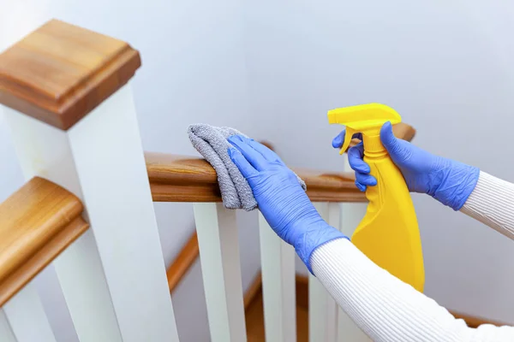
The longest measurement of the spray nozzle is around 3.8 inches.
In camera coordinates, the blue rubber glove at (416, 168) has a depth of 48.4 inches.
